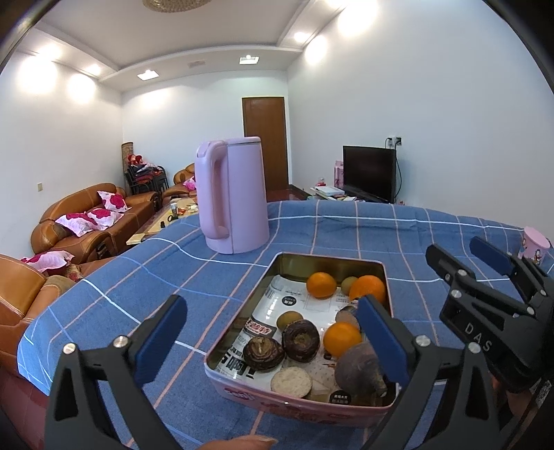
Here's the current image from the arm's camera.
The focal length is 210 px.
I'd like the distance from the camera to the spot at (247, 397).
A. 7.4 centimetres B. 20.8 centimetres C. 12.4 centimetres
C

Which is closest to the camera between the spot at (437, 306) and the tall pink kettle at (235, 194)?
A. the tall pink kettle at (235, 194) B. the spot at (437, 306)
B

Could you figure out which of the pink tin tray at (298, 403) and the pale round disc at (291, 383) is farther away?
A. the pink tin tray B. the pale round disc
B

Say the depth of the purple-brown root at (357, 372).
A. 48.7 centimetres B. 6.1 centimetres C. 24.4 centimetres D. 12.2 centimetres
D

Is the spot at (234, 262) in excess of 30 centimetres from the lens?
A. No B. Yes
B

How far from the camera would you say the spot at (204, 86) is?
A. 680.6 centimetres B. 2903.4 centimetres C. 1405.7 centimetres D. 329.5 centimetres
D

